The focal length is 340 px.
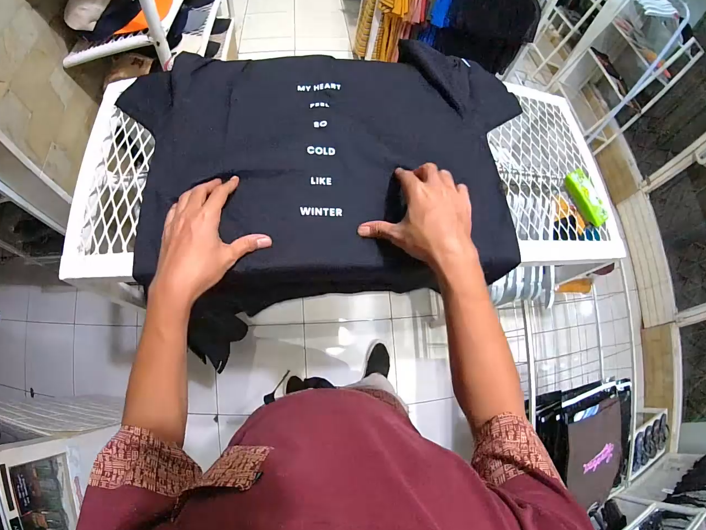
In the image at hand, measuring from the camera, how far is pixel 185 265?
0.318m

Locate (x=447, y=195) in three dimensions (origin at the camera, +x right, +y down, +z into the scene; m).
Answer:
(0.112, -0.081, 0.383)

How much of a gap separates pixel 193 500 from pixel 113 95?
2.107ft

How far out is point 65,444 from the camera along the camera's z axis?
44.7cm

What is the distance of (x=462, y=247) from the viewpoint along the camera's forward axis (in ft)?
1.135

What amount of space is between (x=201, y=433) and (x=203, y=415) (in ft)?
0.366

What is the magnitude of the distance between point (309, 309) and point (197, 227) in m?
1.149

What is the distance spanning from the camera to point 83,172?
0.402 meters

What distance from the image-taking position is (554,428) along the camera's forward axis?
0.734 metres

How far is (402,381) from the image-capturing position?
1468 millimetres

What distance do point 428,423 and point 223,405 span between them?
98.3 centimetres

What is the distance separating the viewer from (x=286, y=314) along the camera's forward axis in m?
1.416

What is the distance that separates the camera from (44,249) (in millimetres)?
811

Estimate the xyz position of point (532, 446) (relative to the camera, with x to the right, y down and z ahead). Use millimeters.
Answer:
(203, 195, 295)

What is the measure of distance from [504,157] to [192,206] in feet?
1.620

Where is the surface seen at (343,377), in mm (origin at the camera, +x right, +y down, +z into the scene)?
(-36, 480, 1397)

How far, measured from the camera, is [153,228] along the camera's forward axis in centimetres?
40.1
